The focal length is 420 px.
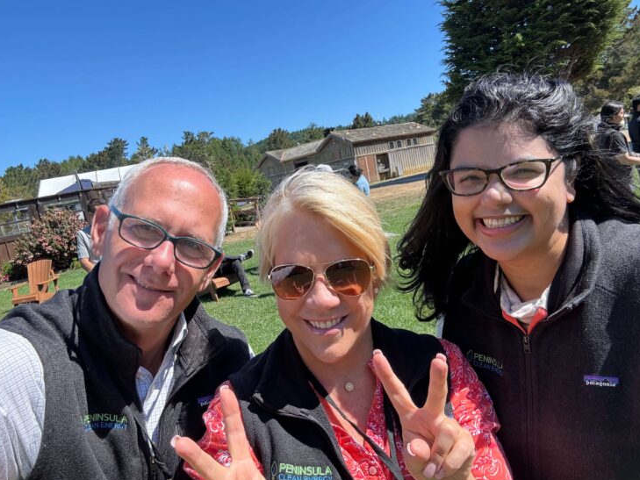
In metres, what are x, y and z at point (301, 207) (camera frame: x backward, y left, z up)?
(-1.73, 0.08, 0.13)

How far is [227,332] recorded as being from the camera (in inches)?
89.7

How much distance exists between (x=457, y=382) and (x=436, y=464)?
508 mm

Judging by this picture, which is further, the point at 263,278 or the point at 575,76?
the point at 575,76

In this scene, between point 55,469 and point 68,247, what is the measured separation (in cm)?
2008

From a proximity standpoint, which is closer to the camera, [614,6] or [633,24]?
[614,6]

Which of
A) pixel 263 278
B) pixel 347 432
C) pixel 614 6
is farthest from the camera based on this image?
pixel 614 6

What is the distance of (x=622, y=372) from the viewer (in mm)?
1555

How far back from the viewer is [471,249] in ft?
7.76

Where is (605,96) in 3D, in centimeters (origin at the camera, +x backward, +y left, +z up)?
(-3807, -2577, 1301)

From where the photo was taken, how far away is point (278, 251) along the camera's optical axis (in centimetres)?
180

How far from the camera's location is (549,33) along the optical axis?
76.9ft

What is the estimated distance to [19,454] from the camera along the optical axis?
143 cm

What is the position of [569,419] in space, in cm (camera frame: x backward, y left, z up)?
(-163, -96, -70)

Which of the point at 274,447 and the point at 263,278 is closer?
the point at 274,447

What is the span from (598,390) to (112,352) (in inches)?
76.0

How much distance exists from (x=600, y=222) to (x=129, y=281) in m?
2.07

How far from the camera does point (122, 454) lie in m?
1.67

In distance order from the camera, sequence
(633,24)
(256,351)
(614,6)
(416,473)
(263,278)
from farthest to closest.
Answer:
(633,24) → (614,6) → (256,351) → (263,278) → (416,473)

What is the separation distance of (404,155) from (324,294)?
4570 centimetres

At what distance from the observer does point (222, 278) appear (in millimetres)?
8694

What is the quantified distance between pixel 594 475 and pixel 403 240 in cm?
136

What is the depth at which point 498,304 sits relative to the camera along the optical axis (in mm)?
1852
